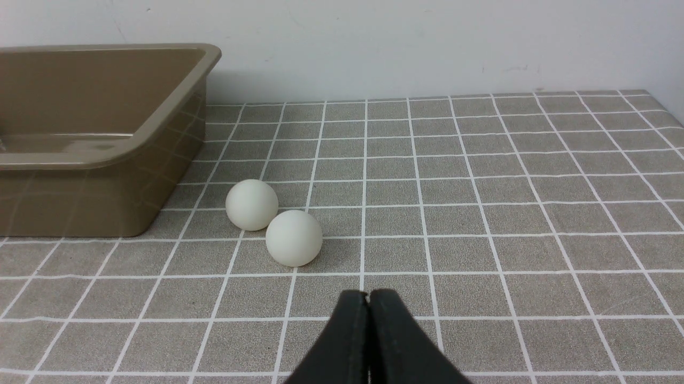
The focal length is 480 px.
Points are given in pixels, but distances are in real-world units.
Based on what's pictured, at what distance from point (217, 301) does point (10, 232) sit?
193 mm

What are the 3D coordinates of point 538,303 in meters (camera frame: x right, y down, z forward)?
(0.122, 0.067, 0.318)

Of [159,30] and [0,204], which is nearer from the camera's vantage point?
[0,204]

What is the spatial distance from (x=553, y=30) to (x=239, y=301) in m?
0.441

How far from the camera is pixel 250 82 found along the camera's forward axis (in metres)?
0.575

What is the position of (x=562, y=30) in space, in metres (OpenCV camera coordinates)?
(0.230, -0.187, 0.534)

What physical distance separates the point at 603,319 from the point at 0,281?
0.426 m

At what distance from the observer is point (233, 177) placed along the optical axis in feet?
1.524

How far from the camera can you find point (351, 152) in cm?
49.1

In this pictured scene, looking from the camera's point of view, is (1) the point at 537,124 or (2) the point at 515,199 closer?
(2) the point at 515,199

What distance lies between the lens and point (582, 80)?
1.873 feet

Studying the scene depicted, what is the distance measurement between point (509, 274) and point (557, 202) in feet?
0.334

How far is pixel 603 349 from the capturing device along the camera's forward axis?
28.7cm

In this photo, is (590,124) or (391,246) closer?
(391,246)

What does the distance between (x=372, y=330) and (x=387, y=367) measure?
16mm

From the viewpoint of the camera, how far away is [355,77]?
570 millimetres

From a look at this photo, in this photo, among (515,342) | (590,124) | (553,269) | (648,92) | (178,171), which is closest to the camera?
(515,342)

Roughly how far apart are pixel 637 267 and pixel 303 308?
0.233 metres

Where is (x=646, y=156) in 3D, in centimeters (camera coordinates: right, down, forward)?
(27.4, -4.2, 45.3)

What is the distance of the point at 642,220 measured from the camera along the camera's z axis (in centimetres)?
38.0

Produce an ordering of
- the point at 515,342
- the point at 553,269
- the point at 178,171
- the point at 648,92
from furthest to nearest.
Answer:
the point at 648,92 > the point at 178,171 > the point at 553,269 > the point at 515,342

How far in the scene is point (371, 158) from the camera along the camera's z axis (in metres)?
0.481

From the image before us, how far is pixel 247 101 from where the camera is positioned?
59.2cm
